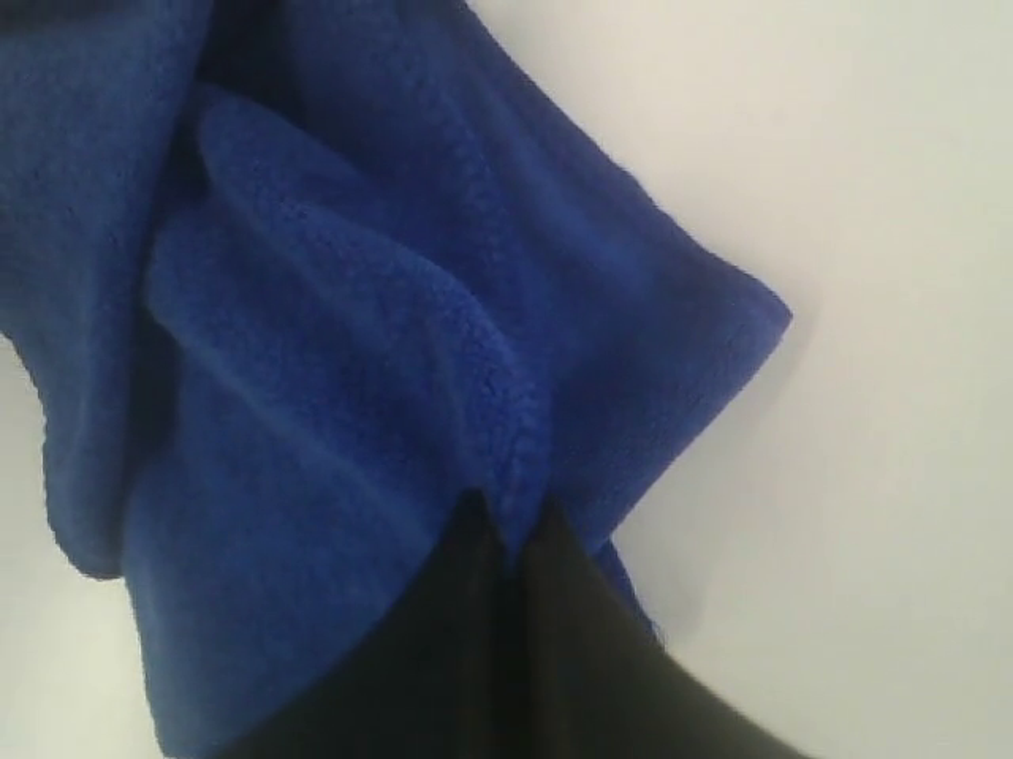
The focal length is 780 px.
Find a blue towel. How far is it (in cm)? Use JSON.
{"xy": [328, 283], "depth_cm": 17.2}
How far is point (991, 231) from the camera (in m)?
0.187
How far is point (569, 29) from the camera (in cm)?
20.7
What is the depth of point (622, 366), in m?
0.190
